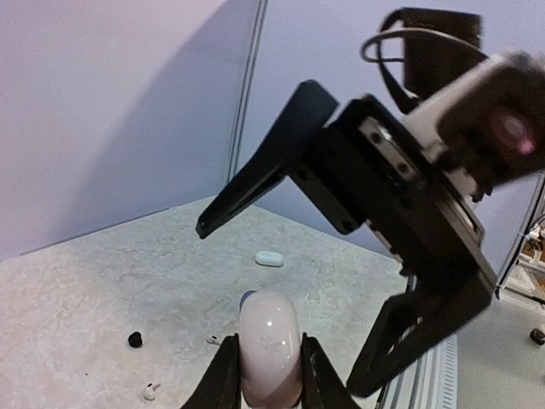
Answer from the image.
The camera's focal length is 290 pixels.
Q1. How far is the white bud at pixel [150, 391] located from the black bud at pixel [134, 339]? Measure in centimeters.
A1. 9

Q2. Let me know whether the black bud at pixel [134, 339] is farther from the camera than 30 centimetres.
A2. Yes

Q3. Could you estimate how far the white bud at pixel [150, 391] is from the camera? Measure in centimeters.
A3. 30

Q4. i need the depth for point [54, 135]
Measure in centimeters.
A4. 49

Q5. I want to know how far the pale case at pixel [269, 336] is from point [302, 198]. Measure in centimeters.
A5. 91

